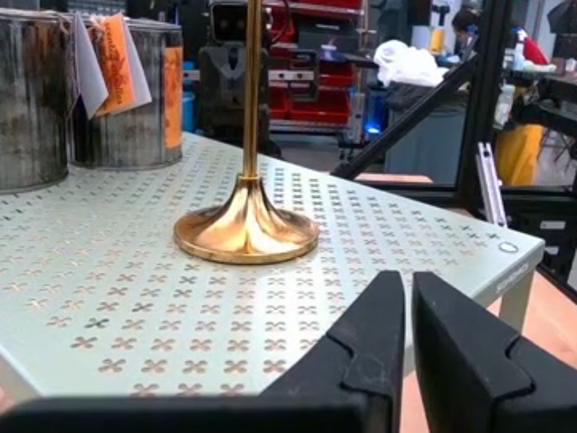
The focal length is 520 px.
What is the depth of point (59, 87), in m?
0.290
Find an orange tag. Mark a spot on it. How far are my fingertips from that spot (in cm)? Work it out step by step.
Where the fingertips would meet: at (410, 300), depth ≈ 11.0 cm
Orange tag: at (175, 53), depth ≈ 33.8 cm
Ahead = object depth - fingertip depth = 33.8 - 11.0 = 22.8 cm
Right of the fingertips ≈ -13.3 cm
Down from the fingertips ≈ -12.1 cm
Total distance = √(ahead² + right² + down²) = √(22.8² + (-13.3)² + (-12.1)²) = 29.0 cm
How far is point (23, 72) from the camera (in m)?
0.264
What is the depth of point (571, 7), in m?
4.620
